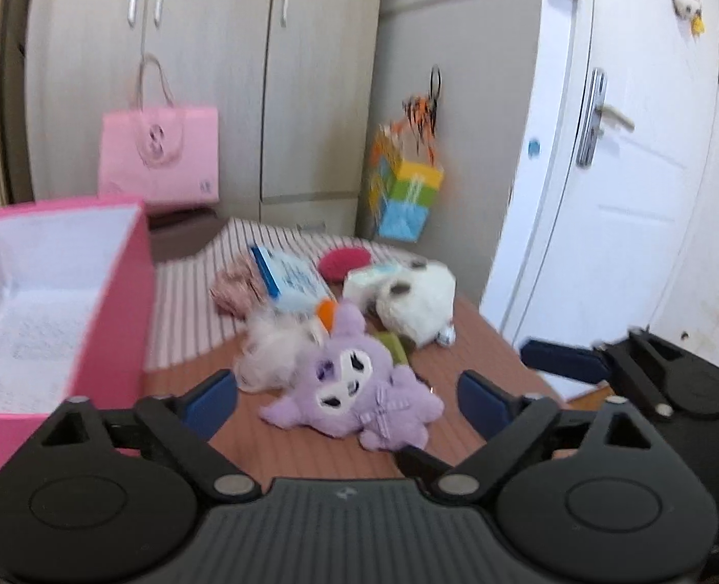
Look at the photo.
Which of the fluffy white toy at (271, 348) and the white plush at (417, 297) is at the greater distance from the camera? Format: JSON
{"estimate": "white plush"}

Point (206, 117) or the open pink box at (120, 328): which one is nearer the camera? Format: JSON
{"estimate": "open pink box at (120, 328)"}

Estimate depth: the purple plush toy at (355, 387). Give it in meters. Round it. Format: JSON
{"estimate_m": 0.26}

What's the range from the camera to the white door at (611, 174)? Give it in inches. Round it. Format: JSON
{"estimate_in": 29}

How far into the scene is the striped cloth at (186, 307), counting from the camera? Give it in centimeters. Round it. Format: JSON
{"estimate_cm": 37}

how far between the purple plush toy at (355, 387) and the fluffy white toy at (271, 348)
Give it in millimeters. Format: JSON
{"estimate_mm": 74}

